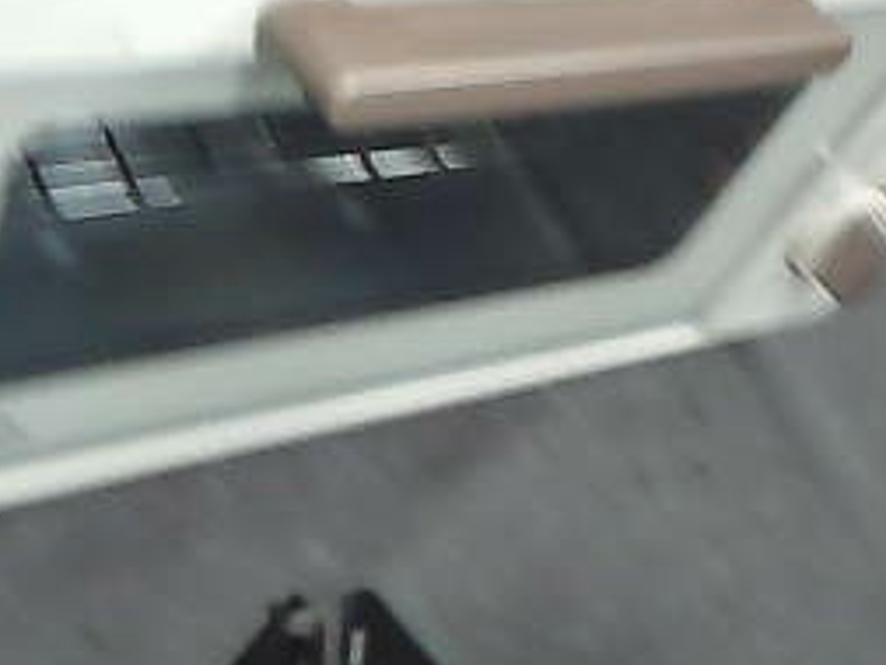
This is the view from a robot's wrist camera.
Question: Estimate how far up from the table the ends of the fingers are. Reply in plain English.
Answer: The drop is 26.0 cm.

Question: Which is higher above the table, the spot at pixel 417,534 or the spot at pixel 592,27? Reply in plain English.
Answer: It's the spot at pixel 592,27.

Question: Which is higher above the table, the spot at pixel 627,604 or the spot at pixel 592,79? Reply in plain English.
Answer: The spot at pixel 592,79 is higher.

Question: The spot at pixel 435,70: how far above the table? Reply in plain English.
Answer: Its height is 19.2 cm.

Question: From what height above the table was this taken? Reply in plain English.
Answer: It's 36.4 cm up.

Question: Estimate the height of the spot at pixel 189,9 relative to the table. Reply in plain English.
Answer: It's 18.7 cm up.

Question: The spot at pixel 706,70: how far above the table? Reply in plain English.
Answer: It's 18.9 cm up.

